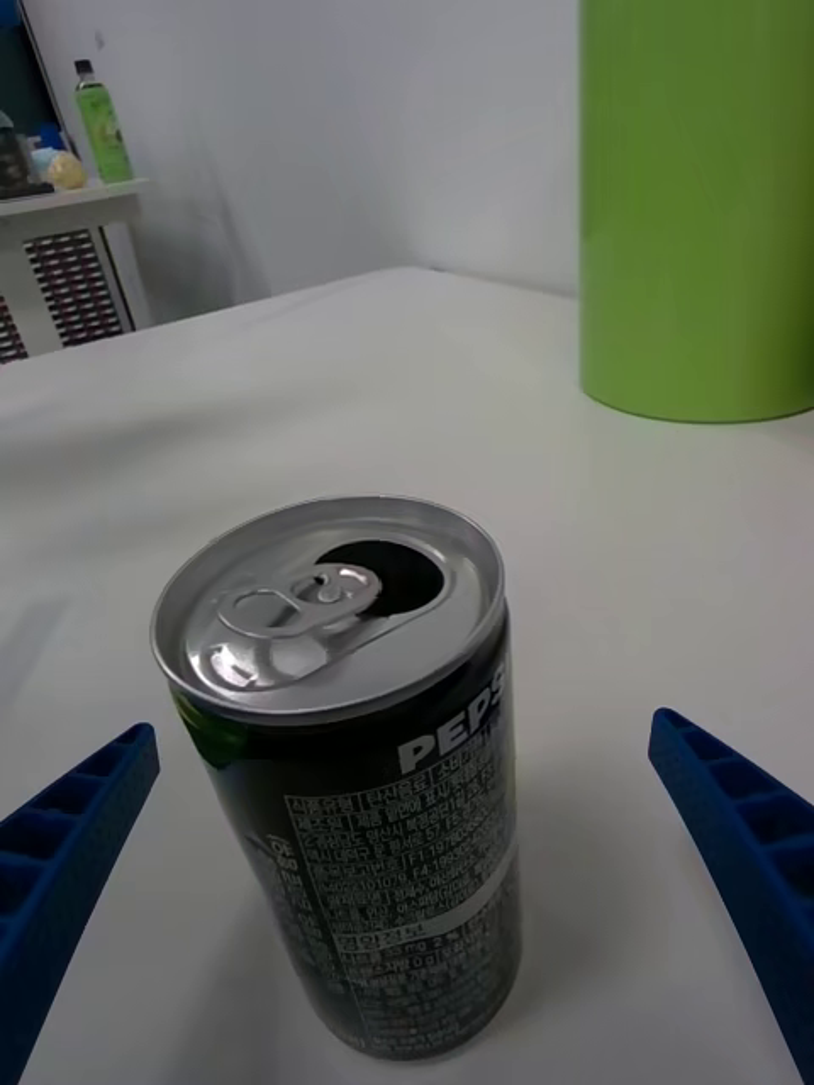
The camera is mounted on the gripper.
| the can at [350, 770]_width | 1.8 inches |
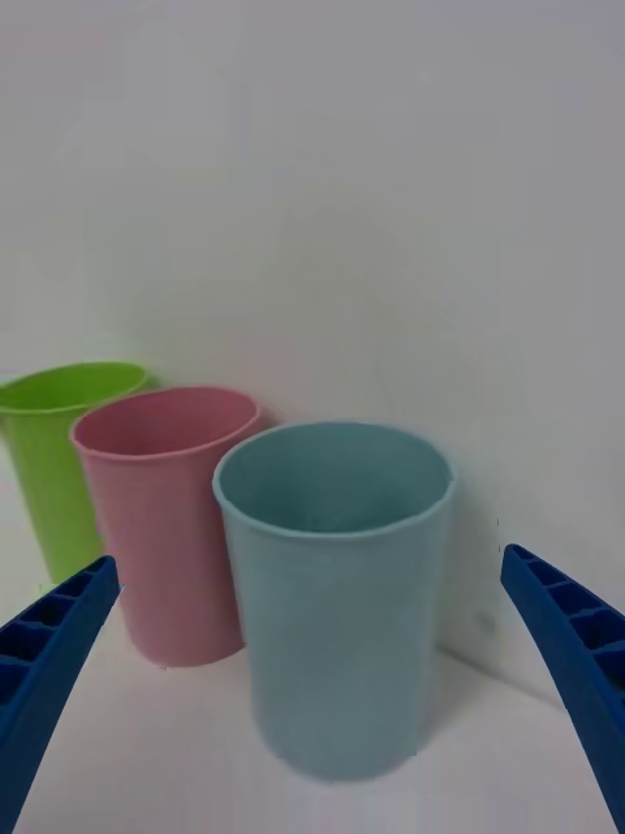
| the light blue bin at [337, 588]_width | 5.6 inches |
